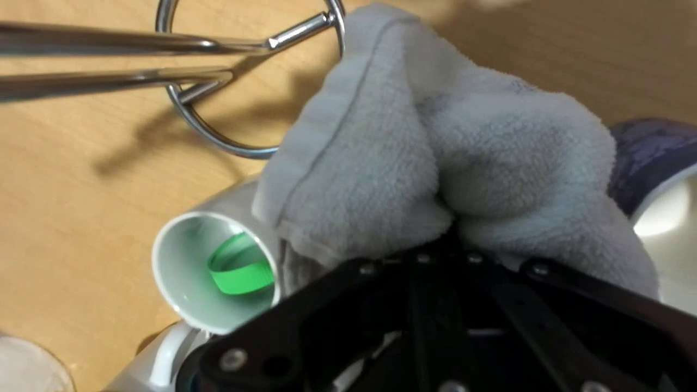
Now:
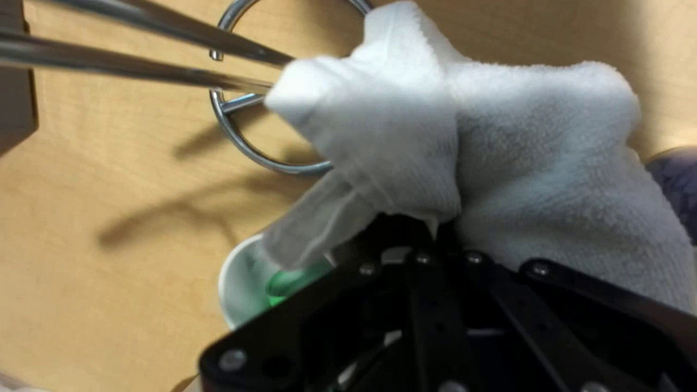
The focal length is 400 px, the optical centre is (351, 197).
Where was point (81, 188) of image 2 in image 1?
[31, 149]
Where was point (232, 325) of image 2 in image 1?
[167, 299]
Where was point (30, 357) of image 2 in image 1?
[7, 310]
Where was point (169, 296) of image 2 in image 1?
[128, 258]
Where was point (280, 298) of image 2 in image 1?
[218, 271]
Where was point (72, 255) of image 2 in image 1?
[31, 216]
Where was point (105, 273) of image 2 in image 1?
[65, 234]
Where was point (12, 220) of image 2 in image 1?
out of view
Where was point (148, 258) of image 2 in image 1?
[105, 221]
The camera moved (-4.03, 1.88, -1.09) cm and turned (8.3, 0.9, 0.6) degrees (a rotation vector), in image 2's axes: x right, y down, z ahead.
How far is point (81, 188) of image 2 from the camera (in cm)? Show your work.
Same point in image 1: (31, 149)
Lens distortion: small
Corrected for the turn = (31, 149) rotated by (-8.3, -0.9, -0.6) degrees = (22, 210)
Parallax in x = 22 - 81 = -59 px
Pixels from centre = 22 - 351 = -329 px
Depth = (focal length × move right - pixels from centre × move ahead) / parallax = (400 × (-4.03) - (-329) × (-1.09)) / (-59) = (-1612 - 358.61) / (-59) = -1970.61 / (-59) = 33.4 cm
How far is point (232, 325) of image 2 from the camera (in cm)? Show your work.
Same point in image 1: (167, 299)
Lens distortion: small
Corrected for the turn = (167, 299) rotated by (-8.3, -0.9, -0.6) degrees = (151, 367)
Parallax in x = 151 - 232 = -81 px
Pixels from centre = 151 - 351 = -200 px
Depth = (focal length × move right - pixels from centre × move ahead) / parallax = (400 × (-4.03) - (-200) × (-1.09)) / (-81) = (-1612 - 218) / (-81) = -1830 / (-81) = 22.6 cm
